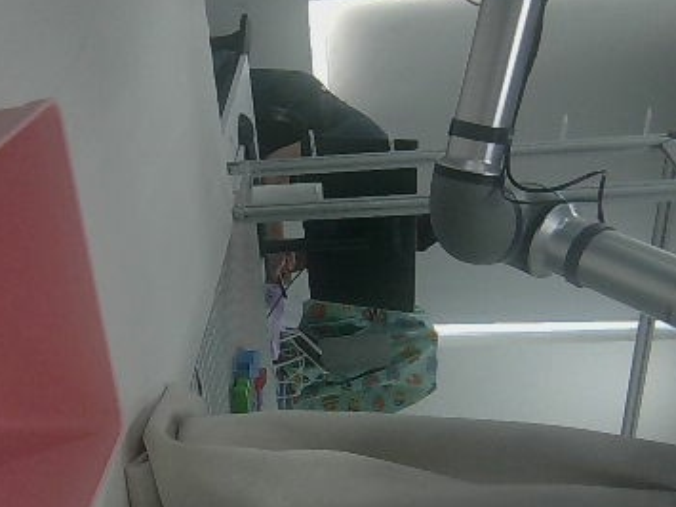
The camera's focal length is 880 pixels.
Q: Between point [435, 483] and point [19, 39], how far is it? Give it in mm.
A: 617
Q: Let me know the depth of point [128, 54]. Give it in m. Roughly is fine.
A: 1.04
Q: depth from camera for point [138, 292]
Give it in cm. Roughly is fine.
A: 102
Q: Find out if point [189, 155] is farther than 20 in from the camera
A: Yes
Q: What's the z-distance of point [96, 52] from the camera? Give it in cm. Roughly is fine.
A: 91
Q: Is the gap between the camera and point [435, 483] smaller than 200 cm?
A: Yes
